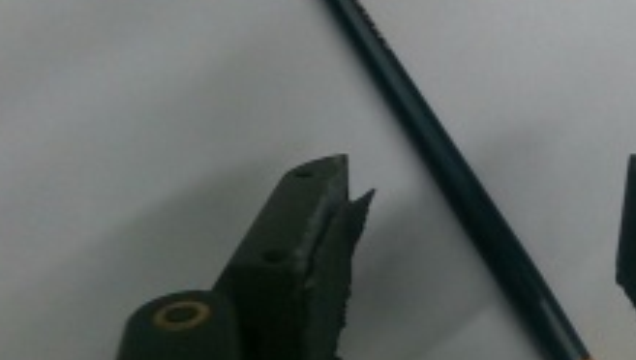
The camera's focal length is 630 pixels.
How far would I have to move to get from the brush at (457, 190) to the point at (500, 172) in a straight line in millimetres?
=> 11 millimetres
How far would I have to move to get from the point at (527, 13) to the point at (460, 114) in a straight line?
(1) 27 millimetres
(2) 43 millimetres
=> 1
How far would I have to move to get from the point at (129, 117) to the point at (515, 338) in a straight line?
(1) 89 millimetres
(2) 53 millimetres
(3) 150 millimetres
=> 1
